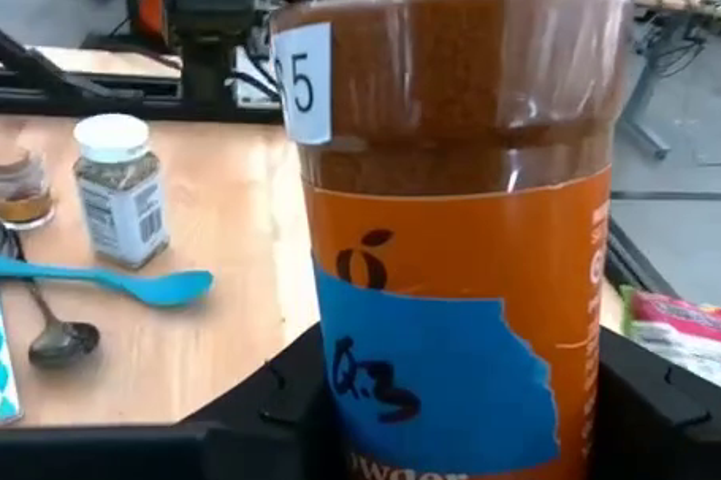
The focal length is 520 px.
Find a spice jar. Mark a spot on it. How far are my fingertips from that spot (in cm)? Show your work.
Where the fingertips would meet: pixel (448, 321), depth: about 10.9 cm
Spice jar: pixel (453, 247), depth: about 5.8 cm
Ahead = object depth - fingertip depth = 5.8 - 10.9 = -5.1 cm
Right of the fingertips: about -0.4 cm
Down from the fingertips: about -1.7 cm
Distance = sqrt(ahead^2 + right^2 + down^2) = sqrt((-5.1)^2 + (-0.4)^2 + (-1.7)^2) = 5.4 cm
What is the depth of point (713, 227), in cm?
227.2
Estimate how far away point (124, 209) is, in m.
0.356
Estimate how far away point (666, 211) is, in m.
2.317
